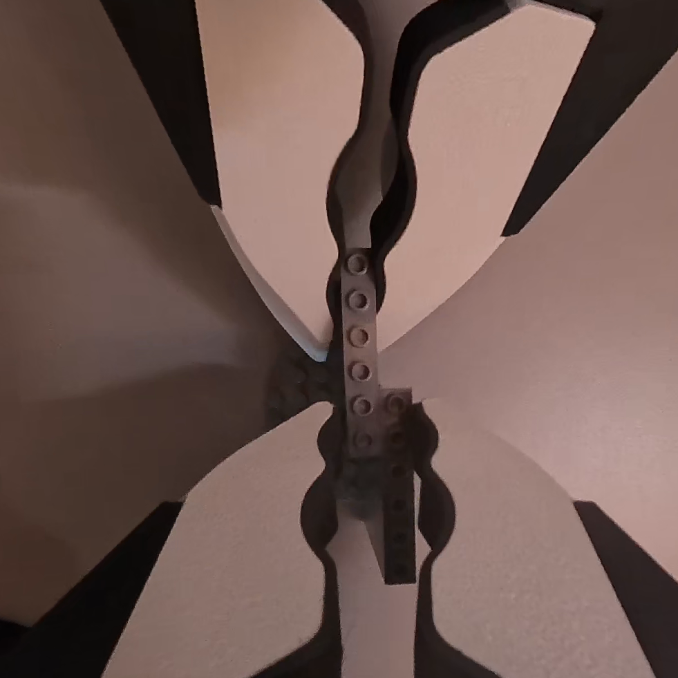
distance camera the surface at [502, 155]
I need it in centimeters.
About 11.2 centimeters
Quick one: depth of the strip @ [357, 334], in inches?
About 5.3 inches
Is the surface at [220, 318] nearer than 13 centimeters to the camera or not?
No
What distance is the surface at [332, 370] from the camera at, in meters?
About 0.185 meters
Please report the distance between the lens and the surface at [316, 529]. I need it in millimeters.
About 95 millimeters
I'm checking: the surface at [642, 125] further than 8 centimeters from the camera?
Yes
